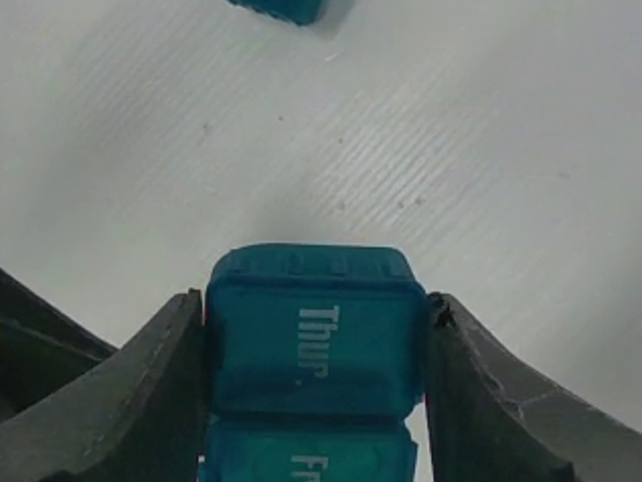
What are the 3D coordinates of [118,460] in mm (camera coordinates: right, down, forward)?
(-21, 23, 82)

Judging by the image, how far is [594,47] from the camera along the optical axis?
269 mm

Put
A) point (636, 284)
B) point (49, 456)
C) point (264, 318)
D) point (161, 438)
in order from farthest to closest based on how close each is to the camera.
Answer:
point (636, 284), point (264, 318), point (161, 438), point (49, 456)

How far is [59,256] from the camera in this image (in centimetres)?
34.1

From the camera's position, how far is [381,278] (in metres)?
0.14

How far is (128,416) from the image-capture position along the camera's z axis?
0.09 metres

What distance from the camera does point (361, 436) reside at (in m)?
0.14

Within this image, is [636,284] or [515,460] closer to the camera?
[515,460]

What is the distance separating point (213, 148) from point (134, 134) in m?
0.04

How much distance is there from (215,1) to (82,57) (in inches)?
2.63

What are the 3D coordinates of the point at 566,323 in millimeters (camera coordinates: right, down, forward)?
(83, 28, 269)

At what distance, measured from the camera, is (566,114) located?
0.27m

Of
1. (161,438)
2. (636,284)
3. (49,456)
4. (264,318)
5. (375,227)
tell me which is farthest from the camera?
(375,227)

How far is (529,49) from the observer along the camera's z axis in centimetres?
27.7

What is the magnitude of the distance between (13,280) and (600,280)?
0.605 feet

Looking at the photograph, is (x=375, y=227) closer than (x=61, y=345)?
No

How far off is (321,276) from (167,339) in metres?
0.03

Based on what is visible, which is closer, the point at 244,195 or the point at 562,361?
the point at 562,361

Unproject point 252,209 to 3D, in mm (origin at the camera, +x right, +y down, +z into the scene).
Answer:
(-27, -12, 311)

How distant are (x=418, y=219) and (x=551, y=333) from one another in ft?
0.20

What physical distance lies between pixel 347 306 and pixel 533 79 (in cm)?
17.0

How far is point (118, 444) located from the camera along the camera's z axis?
8.3 cm

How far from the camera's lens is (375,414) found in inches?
5.69
